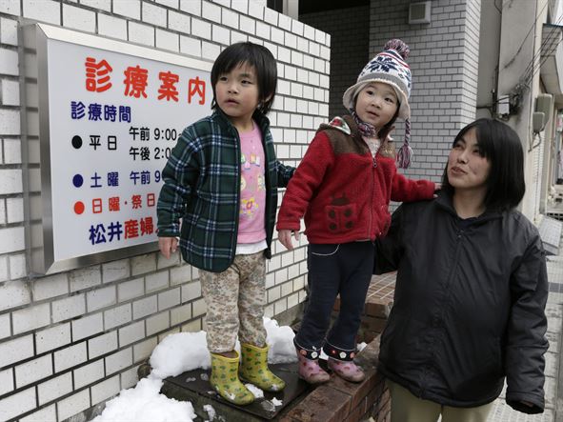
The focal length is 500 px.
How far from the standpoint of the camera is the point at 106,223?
2.34 metres

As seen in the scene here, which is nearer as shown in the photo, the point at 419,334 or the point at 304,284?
the point at 419,334

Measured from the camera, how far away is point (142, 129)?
8.17ft

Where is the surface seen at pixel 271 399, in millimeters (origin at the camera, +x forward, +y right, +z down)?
(2444, -51, 924)

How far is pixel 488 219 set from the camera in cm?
224

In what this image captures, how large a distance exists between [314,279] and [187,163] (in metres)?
0.85

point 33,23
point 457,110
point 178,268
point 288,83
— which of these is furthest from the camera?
point 457,110

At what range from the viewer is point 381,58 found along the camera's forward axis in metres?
2.42

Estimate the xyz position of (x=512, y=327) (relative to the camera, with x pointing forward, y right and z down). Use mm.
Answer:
(2189, 1019, 514)

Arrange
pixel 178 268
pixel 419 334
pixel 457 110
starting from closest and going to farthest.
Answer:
pixel 419 334 → pixel 178 268 → pixel 457 110

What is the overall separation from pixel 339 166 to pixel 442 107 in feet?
16.4

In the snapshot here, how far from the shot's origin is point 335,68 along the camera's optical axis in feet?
27.3

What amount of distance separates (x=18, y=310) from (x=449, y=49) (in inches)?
248

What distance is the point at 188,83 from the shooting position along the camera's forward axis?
108 inches

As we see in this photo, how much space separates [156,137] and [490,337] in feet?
6.15

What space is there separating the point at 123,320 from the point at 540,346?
195cm

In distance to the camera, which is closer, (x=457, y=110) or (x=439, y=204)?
(x=439, y=204)

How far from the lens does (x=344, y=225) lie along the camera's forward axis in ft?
7.77

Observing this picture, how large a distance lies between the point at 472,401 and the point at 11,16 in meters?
2.54

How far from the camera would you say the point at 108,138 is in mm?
2299

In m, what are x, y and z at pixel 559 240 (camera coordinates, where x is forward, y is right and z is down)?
(11.35, 6.38, 0.68)

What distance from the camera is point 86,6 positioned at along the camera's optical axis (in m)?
2.20

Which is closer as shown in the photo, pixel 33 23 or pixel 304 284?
pixel 33 23
